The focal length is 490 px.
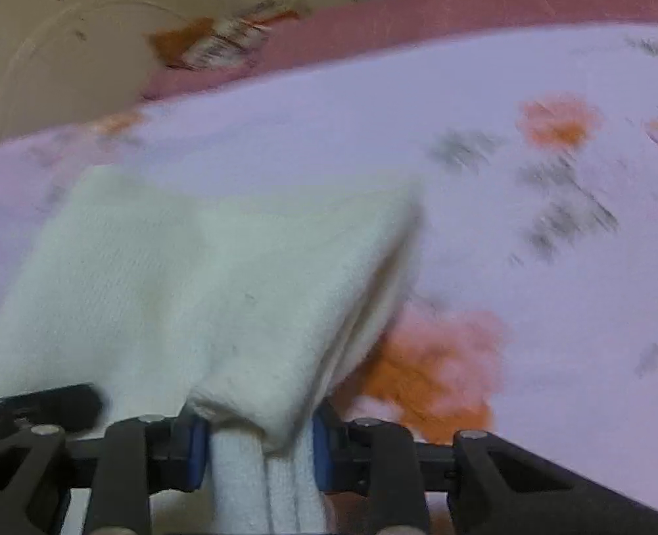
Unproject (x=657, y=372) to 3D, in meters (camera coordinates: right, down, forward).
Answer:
(0.116, 0.034, 0.140)

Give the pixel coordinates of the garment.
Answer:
[193,272]

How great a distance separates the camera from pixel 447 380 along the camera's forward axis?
17.0cm

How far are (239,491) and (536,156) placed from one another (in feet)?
0.702

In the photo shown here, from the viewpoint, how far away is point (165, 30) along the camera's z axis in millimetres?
1630

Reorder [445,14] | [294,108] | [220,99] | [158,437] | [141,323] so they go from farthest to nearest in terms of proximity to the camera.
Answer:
[445,14] → [220,99] → [294,108] → [141,323] → [158,437]

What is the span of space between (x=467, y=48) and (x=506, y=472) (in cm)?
34.9

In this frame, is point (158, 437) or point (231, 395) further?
point (231, 395)

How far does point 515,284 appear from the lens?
0.618 ft

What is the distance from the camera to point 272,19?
2.018 meters

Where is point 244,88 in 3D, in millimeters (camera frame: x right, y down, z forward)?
(-76, -169, 436)

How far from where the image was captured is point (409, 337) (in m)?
0.187

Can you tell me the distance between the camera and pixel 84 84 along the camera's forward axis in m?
1.285

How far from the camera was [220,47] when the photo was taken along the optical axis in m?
1.608

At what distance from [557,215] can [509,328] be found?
0.216 feet

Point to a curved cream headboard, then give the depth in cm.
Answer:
(62, 29), 120.4 cm

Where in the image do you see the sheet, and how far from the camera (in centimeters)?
(568, 299), 17.5 centimeters

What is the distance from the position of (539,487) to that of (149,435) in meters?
0.076

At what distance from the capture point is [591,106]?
252 mm

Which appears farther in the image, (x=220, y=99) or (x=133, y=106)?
(x=133, y=106)
